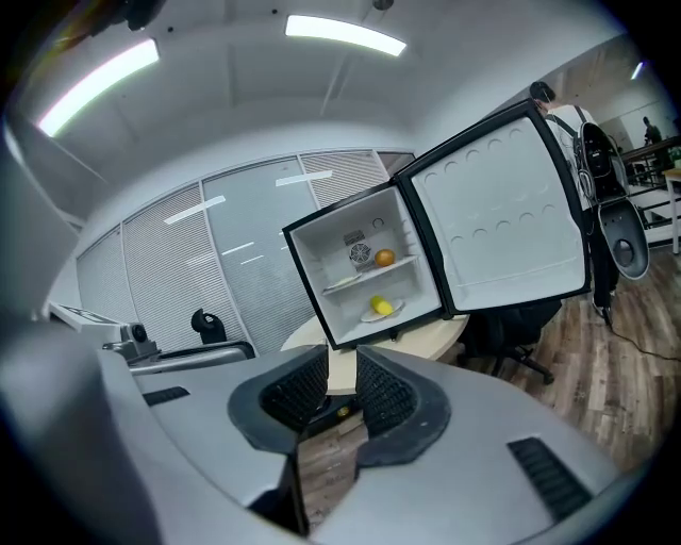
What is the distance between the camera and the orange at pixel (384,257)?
557mm
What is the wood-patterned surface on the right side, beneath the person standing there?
The floor
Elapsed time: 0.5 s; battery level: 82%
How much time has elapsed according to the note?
The elapsed time is 0.5 s.
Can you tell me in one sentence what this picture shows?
A wide-angle view over a gripper shows a small open fridge with an orange and a yellow item inside, standing on a table in an office-like room with a person off to the right.
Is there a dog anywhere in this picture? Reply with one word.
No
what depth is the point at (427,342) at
404mm
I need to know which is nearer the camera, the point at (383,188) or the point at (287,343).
the point at (383,188)
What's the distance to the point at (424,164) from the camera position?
341mm
